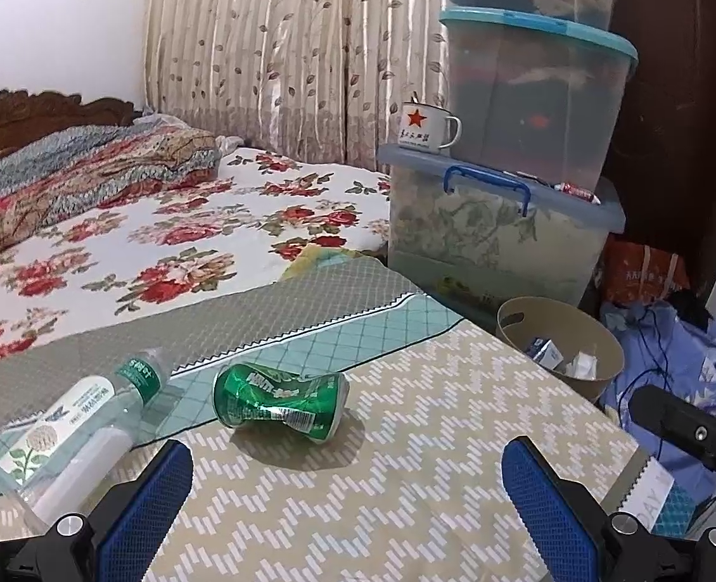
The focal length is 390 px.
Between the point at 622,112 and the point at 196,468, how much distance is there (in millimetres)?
1633

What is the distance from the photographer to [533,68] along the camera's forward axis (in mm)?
550

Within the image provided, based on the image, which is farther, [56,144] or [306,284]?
[56,144]

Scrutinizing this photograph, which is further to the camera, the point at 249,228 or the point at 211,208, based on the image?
the point at 211,208

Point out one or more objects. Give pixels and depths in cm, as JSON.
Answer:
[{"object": "crushed can", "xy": [281, 401], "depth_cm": 27.4}]

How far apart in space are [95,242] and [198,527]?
0.96 meters

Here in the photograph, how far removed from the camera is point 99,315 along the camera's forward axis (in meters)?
0.58

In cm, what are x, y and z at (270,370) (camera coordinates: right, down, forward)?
(-7.6, 6.8, 32.6)

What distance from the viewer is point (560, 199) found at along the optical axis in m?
0.55

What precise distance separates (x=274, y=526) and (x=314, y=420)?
85mm

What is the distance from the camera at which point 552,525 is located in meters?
0.07

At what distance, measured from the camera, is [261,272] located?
740 millimetres

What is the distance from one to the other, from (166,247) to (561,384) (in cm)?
86.6

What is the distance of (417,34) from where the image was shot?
1.14 metres

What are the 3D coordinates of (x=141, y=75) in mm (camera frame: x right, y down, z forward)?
(-1340, -1425, 1918)

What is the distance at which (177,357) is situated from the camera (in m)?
0.40

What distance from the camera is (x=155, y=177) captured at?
133.1cm

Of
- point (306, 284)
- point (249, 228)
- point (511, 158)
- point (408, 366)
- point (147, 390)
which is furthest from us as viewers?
point (249, 228)
